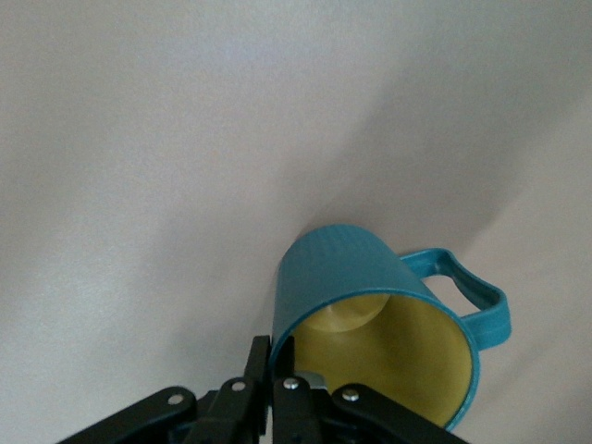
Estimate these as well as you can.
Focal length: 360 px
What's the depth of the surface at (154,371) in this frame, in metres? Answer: approximately 0.240 m
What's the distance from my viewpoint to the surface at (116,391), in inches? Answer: approximately 9.6 in
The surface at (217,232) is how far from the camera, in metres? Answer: approximately 0.215 m
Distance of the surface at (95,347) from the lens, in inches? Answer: approximately 9.1 in
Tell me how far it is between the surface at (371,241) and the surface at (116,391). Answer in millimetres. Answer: approximately 202 mm
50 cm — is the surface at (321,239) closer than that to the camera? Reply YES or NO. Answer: YES
